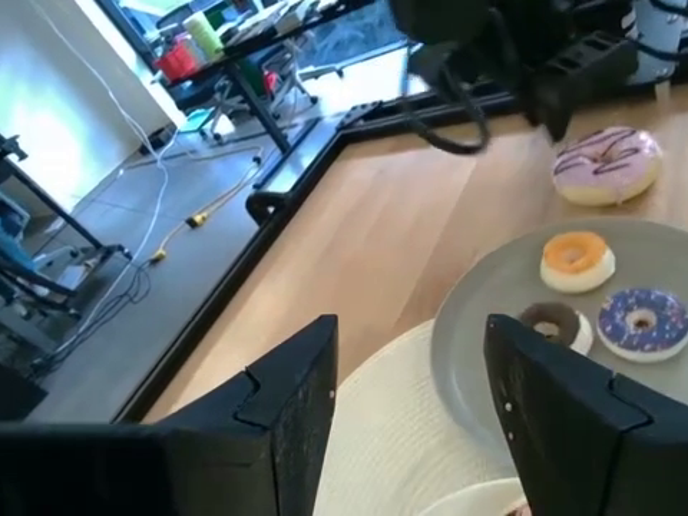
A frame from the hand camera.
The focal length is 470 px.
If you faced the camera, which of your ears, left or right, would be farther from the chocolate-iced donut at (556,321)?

right

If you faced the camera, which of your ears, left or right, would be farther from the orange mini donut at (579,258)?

right

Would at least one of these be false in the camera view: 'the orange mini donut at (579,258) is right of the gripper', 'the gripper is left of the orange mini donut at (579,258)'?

no

